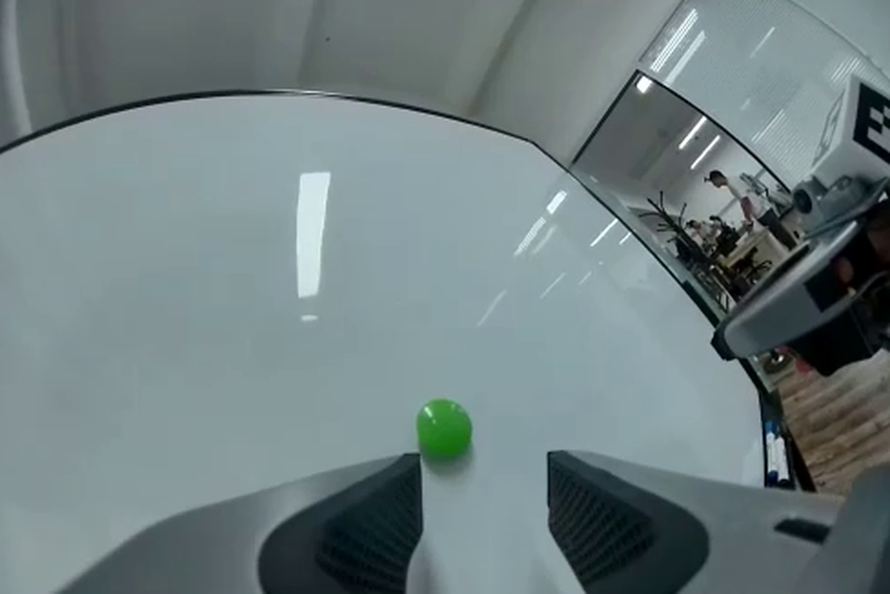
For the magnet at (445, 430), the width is 1.1 inches.
